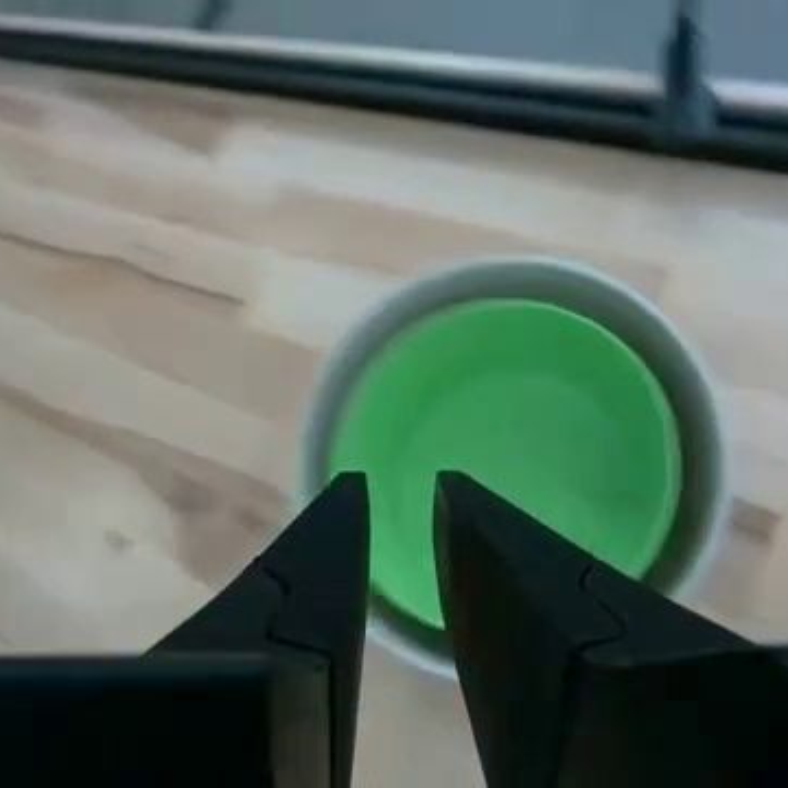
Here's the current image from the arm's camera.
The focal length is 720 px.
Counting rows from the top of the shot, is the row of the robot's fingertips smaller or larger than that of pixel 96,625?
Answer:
smaller
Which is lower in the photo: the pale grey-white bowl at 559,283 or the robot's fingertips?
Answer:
the robot's fingertips
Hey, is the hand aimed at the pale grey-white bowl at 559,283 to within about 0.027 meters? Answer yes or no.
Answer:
no
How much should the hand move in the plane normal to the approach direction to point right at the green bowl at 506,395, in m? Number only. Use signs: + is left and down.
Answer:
[-0.056, 0.052]
